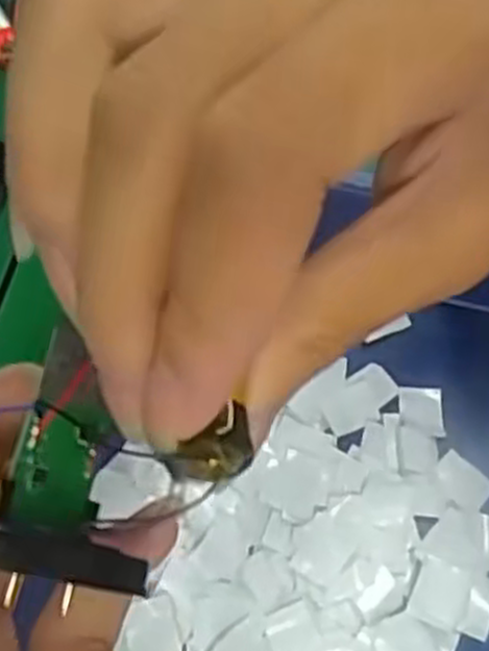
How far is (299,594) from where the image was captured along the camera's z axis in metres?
0.270

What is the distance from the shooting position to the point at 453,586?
27.1 cm

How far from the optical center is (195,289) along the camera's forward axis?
11.4 centimetres

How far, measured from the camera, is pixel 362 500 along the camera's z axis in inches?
11.06

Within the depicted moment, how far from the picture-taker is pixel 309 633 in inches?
10.48

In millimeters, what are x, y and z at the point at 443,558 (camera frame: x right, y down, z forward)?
(65, 74, 274)

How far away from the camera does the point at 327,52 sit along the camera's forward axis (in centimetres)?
10.6

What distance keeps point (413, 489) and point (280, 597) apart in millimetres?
56

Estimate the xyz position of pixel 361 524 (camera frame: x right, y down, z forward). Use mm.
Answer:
(38, 64, 278)

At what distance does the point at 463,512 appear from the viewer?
0.924 ft

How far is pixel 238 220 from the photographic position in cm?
10.7

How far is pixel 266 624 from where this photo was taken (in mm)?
267

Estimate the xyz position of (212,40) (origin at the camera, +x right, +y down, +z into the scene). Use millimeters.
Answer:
(-4, -40, 115)
